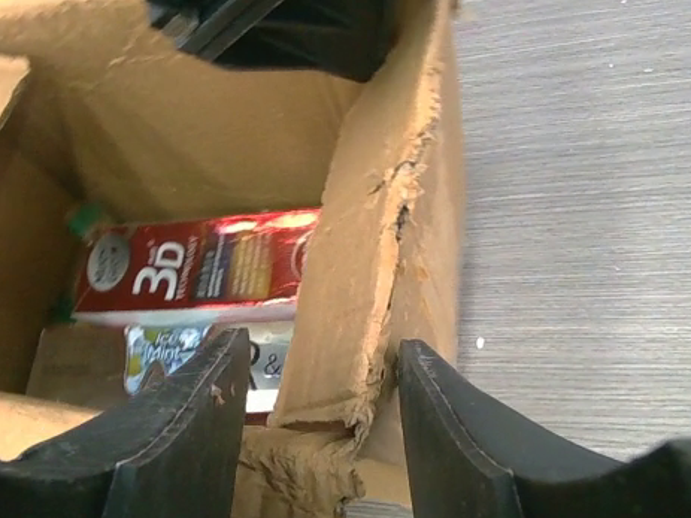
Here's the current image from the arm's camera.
**Where along the depth axis is point (164, 472), counting from the camera?**
Around 8 cm.

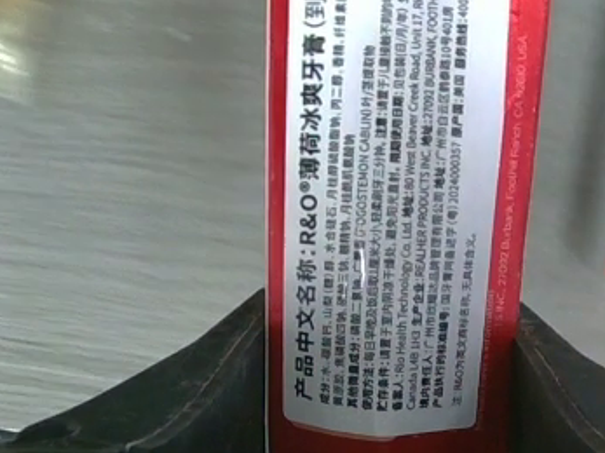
**Where along the depth axis is point (20, 300), counting from the camera?**
Around 31 cm.

